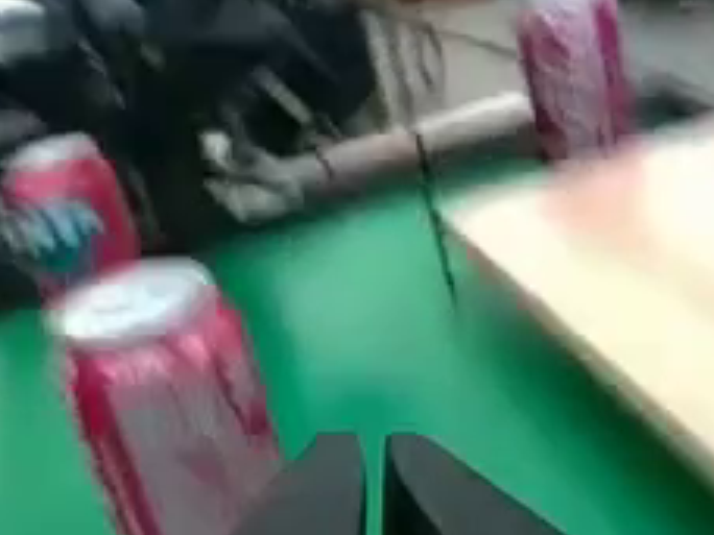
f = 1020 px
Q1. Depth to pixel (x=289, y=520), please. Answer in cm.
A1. It's about 8.0 cm away.

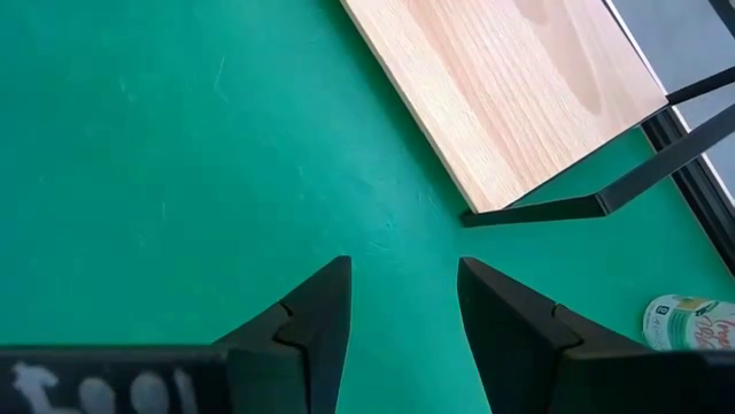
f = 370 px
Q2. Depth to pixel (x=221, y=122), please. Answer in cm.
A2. It's about 32.4 cm away.

